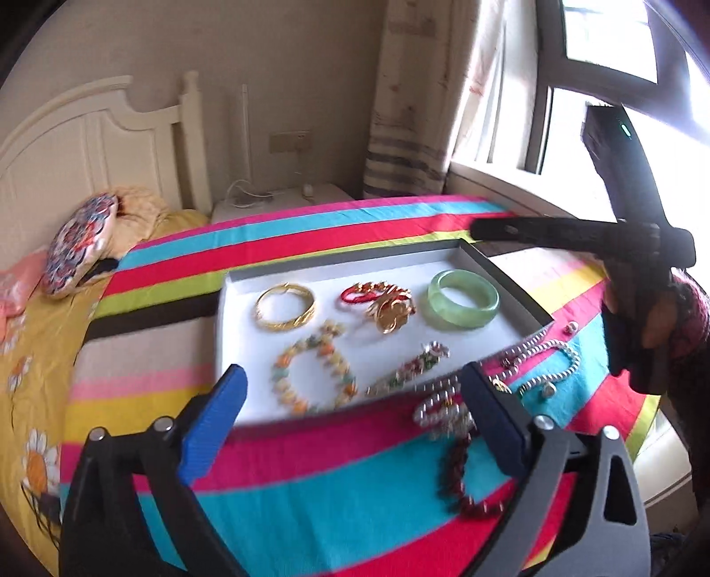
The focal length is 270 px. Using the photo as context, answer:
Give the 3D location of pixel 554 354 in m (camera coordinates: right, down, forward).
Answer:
(0.208, 0.064, 0.224)

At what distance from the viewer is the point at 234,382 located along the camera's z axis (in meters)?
0.099

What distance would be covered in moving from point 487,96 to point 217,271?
0.869 meters

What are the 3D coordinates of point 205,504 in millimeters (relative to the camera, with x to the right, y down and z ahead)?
(-95, 136, 116)

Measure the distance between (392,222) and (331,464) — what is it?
38.9 cm

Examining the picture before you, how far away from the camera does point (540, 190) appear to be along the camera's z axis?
0.545 meters

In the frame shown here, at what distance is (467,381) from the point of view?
100 mm

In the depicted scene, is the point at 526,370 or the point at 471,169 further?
the point at 471,169

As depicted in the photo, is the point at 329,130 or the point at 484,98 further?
the point at 329,130

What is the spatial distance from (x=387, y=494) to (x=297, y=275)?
0.227 m

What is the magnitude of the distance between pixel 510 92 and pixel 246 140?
0.956 m

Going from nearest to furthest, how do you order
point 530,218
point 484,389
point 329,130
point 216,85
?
point 484,389 → point 530,218 → point 216,85 → point 329,130

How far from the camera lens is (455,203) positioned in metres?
0.559

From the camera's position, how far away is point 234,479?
0.136m

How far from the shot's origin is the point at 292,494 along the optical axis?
0.133 meters

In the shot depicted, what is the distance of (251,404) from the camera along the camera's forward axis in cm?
17.9

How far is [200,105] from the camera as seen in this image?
73.0 cm

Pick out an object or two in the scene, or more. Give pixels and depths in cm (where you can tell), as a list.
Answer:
- gold bangle (285, 306)
- multicoloured chain (408, 368)
- striped blanket (310, 488): 13.8 cm
- silver bead string (546, 360)
- beaded bracelet (310, 377)
- dark red bracelet (466, 479)
